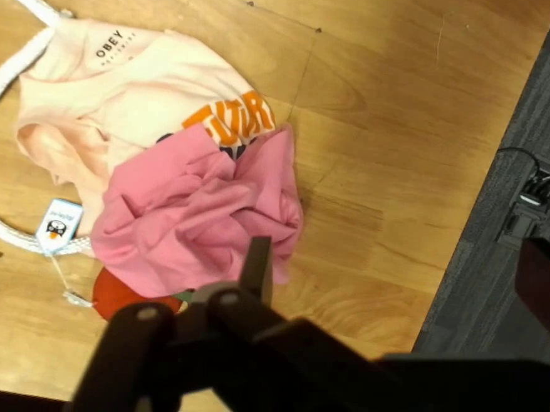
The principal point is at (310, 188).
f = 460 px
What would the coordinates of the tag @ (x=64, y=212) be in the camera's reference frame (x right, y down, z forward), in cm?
(-23.7, 2.2, 44.5)
